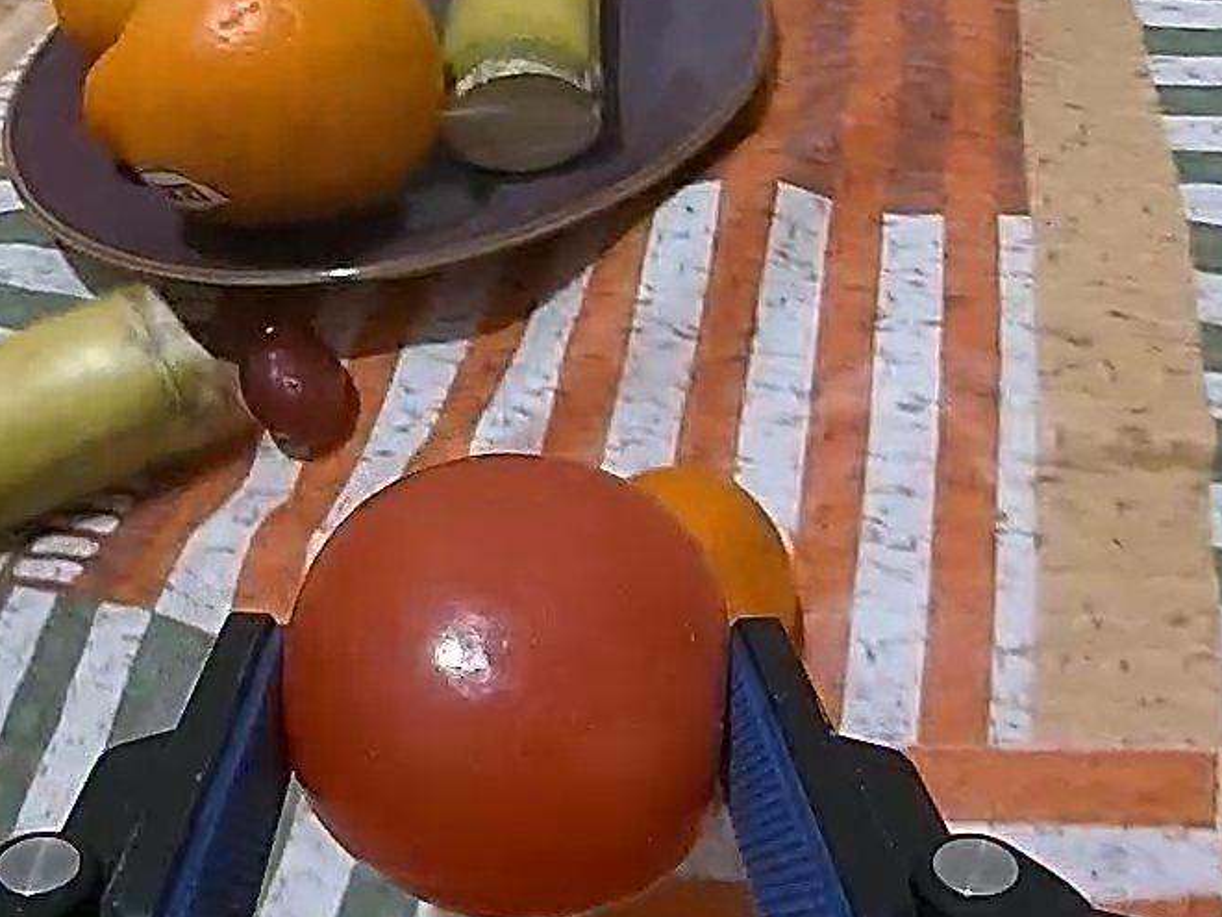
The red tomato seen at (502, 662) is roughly 4 cm across.
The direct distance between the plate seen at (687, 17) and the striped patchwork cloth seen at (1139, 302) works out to 13 cm.
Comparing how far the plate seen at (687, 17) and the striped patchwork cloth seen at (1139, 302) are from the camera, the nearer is the striped patchwork cloth.
